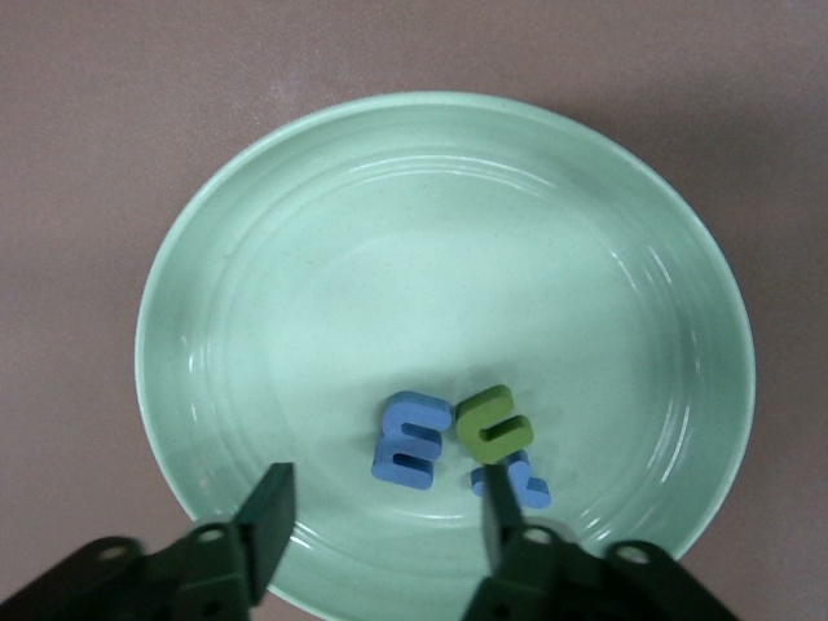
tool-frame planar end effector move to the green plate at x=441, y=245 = right: 1 in, up: 3 in
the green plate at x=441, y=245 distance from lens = 7 in
